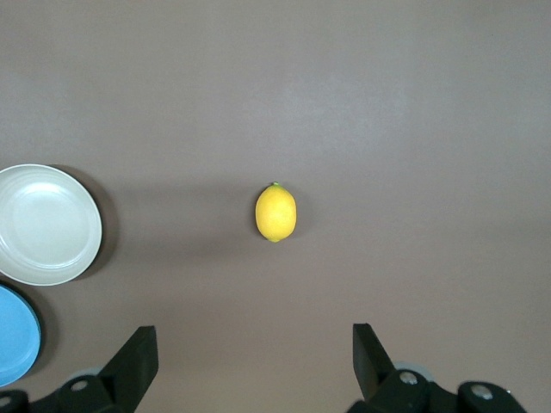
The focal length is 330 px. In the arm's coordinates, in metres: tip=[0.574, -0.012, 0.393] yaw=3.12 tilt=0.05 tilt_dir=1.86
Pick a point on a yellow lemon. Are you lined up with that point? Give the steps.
Yellow lemon: at (275, 213)
Spot straight below the gripper: (264, 211)
Offset right in the picture ≈ 0.017 m
Offset up in the picture ≈ -0.003 m
Picture right, in the arm's axes = (cos(yaw), sin(yaw)) = (cos(3.12), sin(3.12)) = (-1.000, 0.022)
Picture up, in the arm's axes = (-sin(yaw), cos(yaw)) = (-0.022, -1.000)
Move = offset right × picture right + offset up × picture up = 0.017 × (-1.000, 0.022) + (-0.003) × (-0.022, -1.000) = (-0.017, 0.003) m
New position = tip + move = (0.574, -0.012) + (-0.017, 0.003) = (0.557, -0.009) m
Length of the move = √((-0.017)² + 0.003²) = 0.017 m
Lined up (within 0.02 m)? 0.017 < 0.02, so yes
